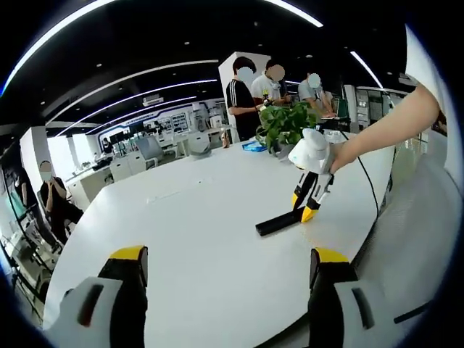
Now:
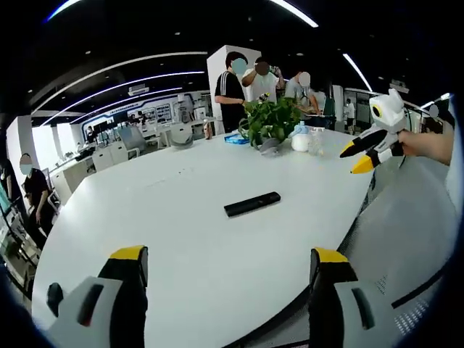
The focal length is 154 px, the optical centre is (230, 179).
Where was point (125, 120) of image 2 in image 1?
[142, 130]
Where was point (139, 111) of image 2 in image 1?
[155, 121]
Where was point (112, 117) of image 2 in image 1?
[127, 127]
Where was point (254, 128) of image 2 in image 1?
[272, 135]
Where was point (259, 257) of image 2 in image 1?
[279, 265]
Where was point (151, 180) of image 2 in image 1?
[171, 190]
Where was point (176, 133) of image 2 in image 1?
[193, 142]
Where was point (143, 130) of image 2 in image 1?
[160, 140]
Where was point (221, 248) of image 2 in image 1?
[242, 256]
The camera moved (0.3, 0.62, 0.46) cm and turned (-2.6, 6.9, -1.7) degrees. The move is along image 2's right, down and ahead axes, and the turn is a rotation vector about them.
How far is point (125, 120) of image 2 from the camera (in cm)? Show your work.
In image 1: (142, 130)
Lens distortion: too large to triangulate
Depth by eye ≈ 428.5 cm
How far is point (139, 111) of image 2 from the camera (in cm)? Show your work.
In image 1: (155, 121)
Lens distortion: too large to triangulate
Depth by eye ≈ 443.5 cm
